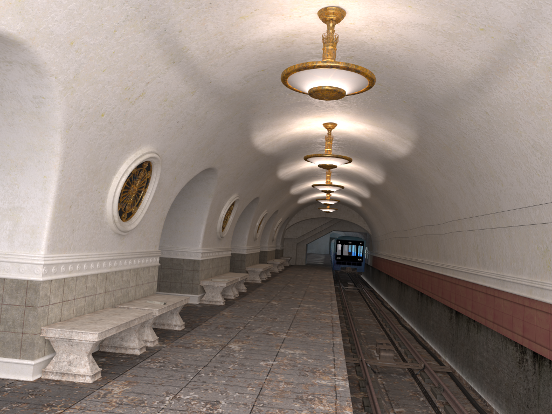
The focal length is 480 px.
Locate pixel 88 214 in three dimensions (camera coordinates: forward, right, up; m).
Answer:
(5.54, -2.17, -0.09)

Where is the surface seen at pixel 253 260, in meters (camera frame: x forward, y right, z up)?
(18.47, -0.86, -2.07)

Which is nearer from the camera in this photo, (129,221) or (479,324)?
(129,221)

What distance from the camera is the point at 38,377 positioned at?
4.77 m

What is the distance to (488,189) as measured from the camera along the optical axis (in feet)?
24.4

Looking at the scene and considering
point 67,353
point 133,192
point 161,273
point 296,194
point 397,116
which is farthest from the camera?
point 296,194

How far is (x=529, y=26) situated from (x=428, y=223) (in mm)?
8798

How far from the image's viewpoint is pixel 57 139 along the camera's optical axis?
454 cm

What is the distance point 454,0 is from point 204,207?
24.0 ft

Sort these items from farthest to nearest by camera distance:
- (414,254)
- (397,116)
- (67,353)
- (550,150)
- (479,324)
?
1. (414,254)
2. (479,324)
3. (397,116)
4. (550,150)
5. (67,353)

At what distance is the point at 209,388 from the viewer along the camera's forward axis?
4798 millimetres

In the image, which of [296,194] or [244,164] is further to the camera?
[296,194]

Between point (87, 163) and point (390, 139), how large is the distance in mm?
6528

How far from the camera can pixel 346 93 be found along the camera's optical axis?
5.12 meters

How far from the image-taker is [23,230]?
4.83 meters

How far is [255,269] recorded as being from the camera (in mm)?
16685

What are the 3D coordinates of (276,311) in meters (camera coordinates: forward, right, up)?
(10.30, 0.02, -2.25)

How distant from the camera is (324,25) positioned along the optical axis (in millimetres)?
5445

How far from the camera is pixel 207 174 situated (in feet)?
32.4

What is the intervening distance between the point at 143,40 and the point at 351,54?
2.84m

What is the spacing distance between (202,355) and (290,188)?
1281 centimetres

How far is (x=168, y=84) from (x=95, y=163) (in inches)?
48.5

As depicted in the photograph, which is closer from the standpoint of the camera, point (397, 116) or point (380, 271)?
point (397, 116)
